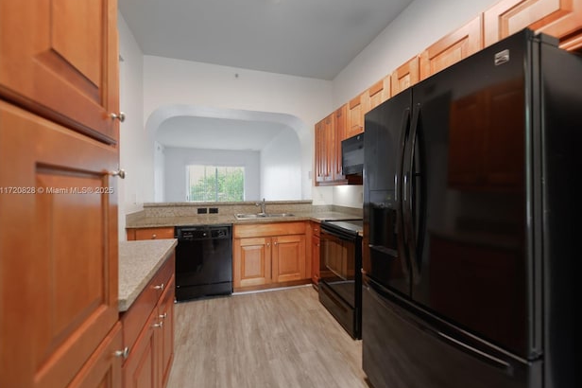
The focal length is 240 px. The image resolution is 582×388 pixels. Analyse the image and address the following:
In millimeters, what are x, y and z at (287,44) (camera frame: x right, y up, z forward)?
(-37, 1720, 2768)

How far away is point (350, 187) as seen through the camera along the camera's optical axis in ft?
10.8

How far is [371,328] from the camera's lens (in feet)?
4.83

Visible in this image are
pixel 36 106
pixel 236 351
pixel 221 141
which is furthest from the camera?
pixel 221 141

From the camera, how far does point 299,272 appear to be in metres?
3.15

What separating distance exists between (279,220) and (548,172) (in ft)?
8.25

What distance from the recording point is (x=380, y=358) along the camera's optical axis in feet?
4.54

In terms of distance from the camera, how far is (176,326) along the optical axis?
2275 mm

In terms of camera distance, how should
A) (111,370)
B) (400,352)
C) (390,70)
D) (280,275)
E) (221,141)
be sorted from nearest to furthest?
(111,370) → (400,352) → (390,70) → (280,275) → (221,141)

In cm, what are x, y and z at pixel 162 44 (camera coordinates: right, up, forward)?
(-146, 169, 274)

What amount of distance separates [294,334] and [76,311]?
1905mm

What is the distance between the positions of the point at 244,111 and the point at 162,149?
17.3ft

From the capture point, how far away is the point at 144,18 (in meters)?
2.33

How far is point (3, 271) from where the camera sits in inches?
15.0

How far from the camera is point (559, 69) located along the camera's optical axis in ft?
2.59

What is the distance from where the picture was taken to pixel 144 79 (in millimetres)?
2944

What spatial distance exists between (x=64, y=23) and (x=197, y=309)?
2645 mm

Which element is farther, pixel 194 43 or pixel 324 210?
pixel 324 210

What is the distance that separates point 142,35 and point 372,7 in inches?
93.5

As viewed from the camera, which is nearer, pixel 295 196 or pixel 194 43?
pixel 194 43

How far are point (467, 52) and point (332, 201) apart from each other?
2617 mm

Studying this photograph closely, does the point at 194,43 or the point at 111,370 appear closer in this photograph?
the point at 111,370

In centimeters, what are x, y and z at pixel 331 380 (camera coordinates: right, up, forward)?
(27, -123, 161)
